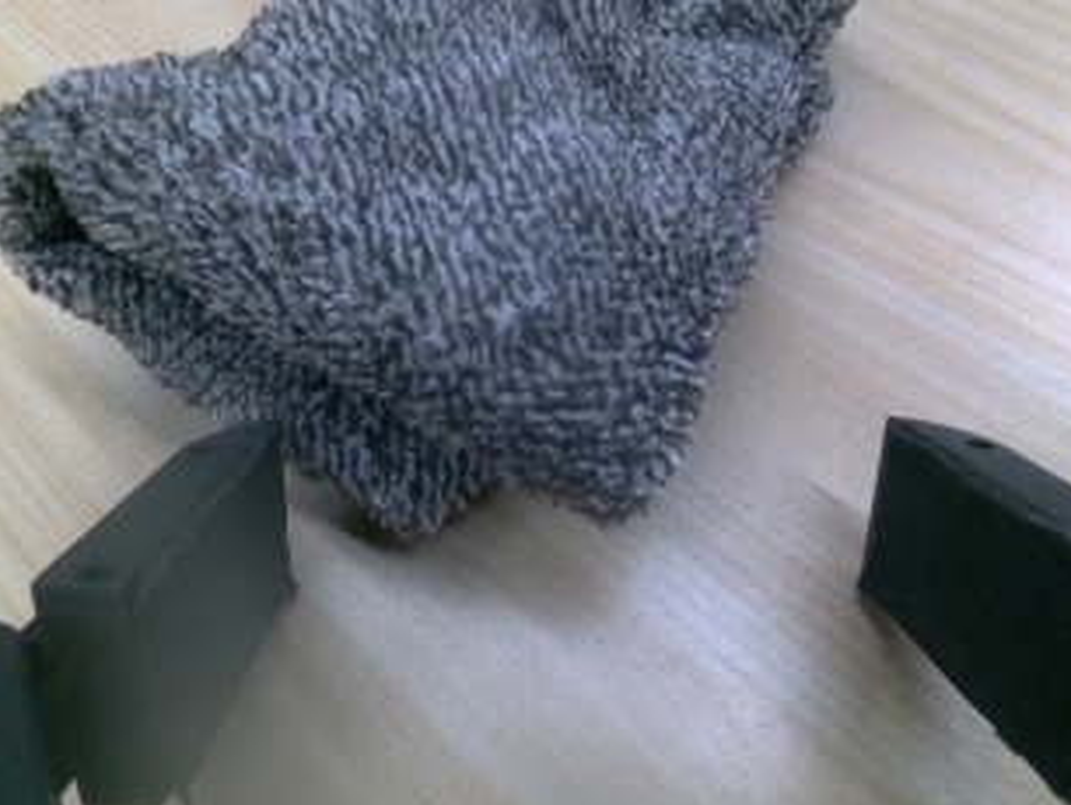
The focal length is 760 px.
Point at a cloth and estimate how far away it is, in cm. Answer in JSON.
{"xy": [435, 264], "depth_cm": 8.0}
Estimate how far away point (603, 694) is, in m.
0.096
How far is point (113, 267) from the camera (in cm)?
9.0
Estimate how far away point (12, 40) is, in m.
0.160
